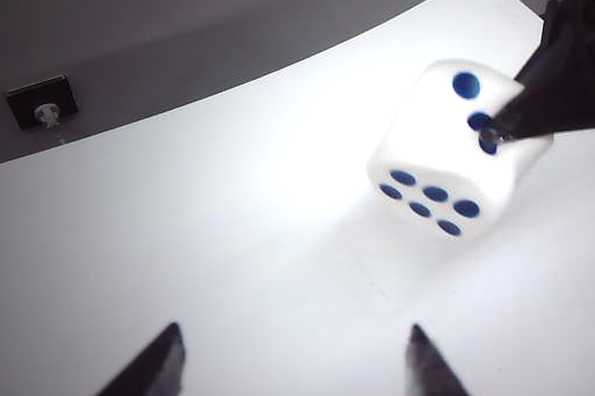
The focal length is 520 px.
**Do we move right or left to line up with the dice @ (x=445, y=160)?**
right

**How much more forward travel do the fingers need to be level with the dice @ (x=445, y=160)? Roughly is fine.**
17cm

